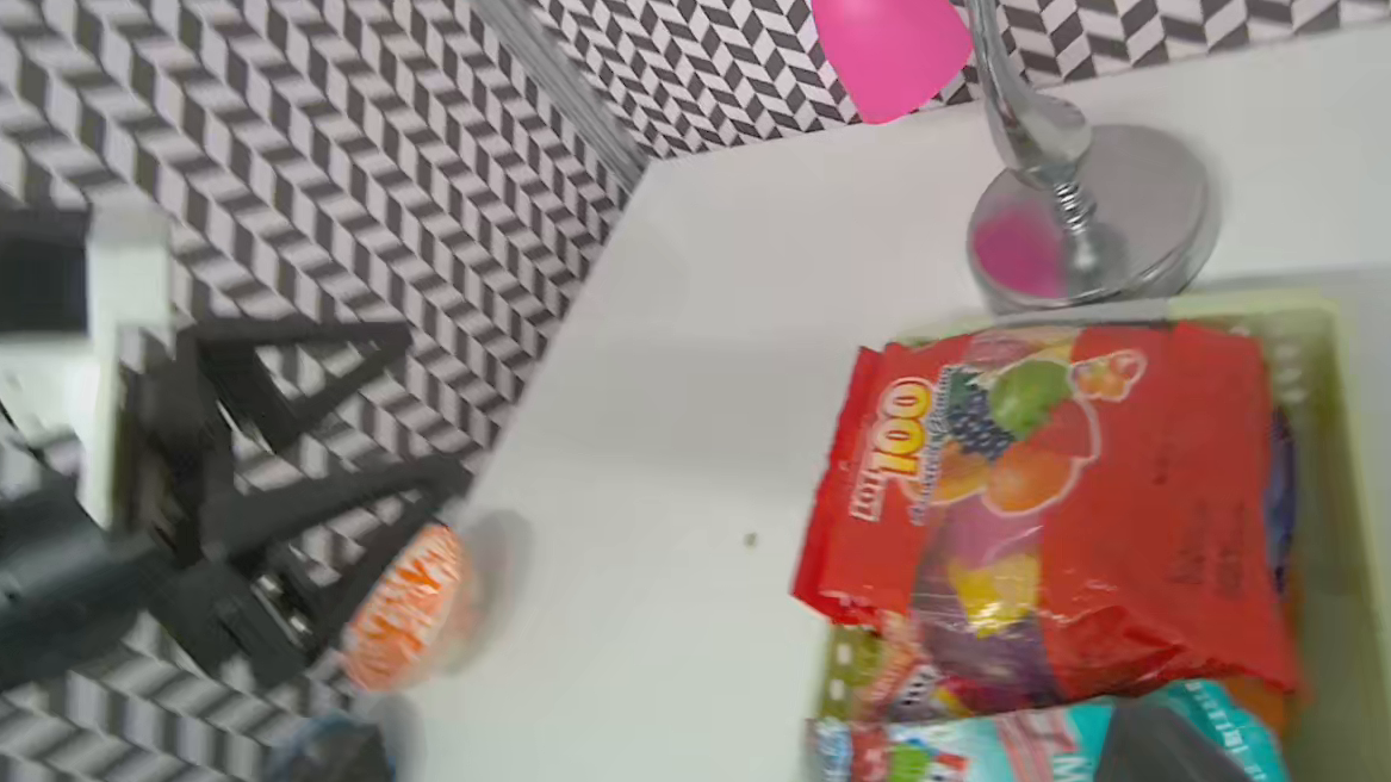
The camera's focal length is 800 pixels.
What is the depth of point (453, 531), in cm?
66.3
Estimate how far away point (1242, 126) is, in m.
0.498
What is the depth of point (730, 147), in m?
0.791
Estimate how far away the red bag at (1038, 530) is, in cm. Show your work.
Real size ≈ 14.5 cm
Endpoints: (1023, 328), (1051, 704)
Size in the image = √((1051 - 1023)² + (704 - 328)²) = 377 px
Distance from the camera = focal length × real size / size in the image = 800 × 14.5 / 377 = 30.8 cm
